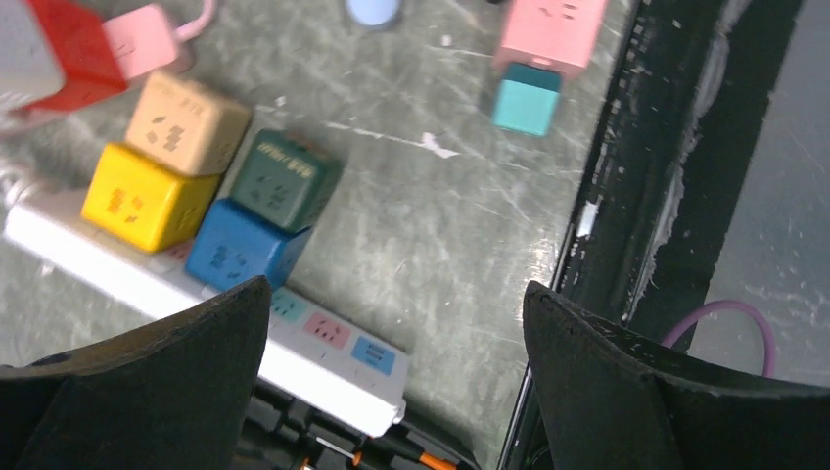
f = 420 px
### Which way — left or right — should the gripper slide to avoid the yellow cube at pixel <145, 203>?
right

### As pictured, are the gripper fingers to the right or the left of the teal plug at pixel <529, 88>?
left

### In the image, to move the yellow cube at pixel <145, 203> to the teal plug, is the direction down or up?
up

### Would a 40 cm forward shift leave the gripper's fingertips beyond the teal plug?
Yep.

